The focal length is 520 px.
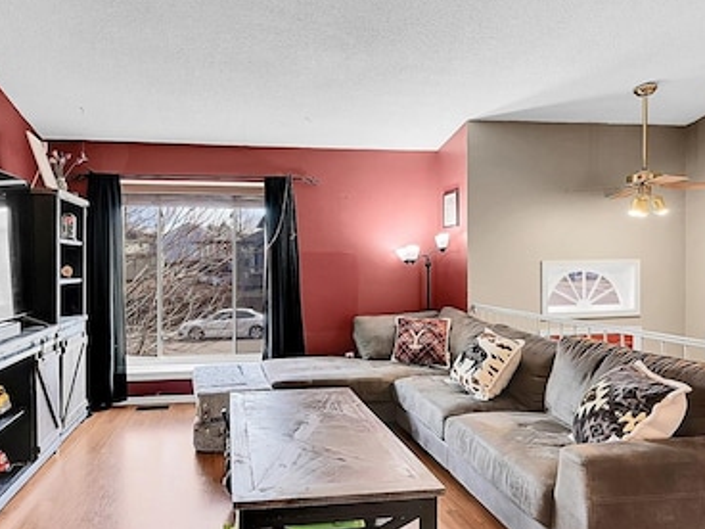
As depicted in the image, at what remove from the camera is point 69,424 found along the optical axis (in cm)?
385

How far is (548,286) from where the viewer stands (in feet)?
16.5

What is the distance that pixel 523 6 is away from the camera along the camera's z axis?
307 cm

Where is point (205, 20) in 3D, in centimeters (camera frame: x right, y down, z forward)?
(-87, -142, 298)

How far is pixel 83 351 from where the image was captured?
4.25 meters

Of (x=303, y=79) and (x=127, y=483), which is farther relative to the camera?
(x=303, y=79)

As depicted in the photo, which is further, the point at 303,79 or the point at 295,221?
the point at 295,221

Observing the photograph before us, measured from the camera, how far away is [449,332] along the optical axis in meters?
4.64

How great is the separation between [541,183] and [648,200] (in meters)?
0.93

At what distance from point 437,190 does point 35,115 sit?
3807 millimetres

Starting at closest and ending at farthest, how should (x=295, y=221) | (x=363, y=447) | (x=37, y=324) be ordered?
1. (x=363, y=447)
2. (x=37, y=324)
3. (x=295, y=221)

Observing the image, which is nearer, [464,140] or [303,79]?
[303,79]

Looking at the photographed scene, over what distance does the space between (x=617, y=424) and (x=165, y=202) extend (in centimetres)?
420

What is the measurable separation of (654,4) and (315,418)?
9.81ft

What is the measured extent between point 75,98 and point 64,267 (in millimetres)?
1419

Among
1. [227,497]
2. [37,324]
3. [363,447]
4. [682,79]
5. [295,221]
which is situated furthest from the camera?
[295,221]

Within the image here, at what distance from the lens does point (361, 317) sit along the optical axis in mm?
5113

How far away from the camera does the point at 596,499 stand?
2036mm

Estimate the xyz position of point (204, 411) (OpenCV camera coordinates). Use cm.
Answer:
(-109, 106, 367)

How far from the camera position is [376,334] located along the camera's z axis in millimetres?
4914

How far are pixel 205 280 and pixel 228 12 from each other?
2.86m

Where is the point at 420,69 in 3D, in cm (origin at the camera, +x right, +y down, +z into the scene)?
(45, -136, 374)

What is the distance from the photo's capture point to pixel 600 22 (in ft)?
10.8
